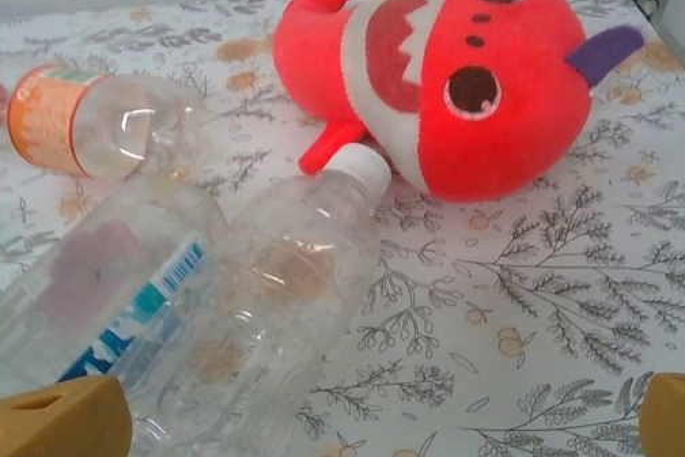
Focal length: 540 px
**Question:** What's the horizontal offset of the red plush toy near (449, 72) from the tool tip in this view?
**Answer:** 2.8cm to the right

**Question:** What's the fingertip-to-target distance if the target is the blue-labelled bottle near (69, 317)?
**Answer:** 15.6cm

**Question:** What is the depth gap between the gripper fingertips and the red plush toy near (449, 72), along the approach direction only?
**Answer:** 16.4cm

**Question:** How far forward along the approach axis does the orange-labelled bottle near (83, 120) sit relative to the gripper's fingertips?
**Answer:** 18.4cm

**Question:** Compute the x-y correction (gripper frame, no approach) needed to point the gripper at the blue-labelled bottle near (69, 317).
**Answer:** 11.7cm to the left / 5.2cm down

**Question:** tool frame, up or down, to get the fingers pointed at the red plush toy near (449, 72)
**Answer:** up

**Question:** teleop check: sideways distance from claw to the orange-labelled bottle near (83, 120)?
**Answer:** 14.7cm to the left

